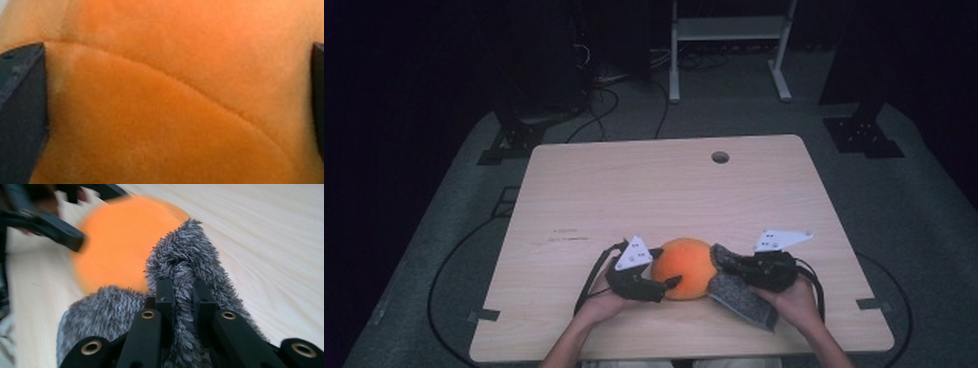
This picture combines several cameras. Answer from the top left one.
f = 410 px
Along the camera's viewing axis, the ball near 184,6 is 3.3 inches out.
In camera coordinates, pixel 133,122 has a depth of 3.4 inches.
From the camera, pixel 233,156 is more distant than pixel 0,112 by 0.8 inches.
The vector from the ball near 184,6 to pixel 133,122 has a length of 1.0 inches.
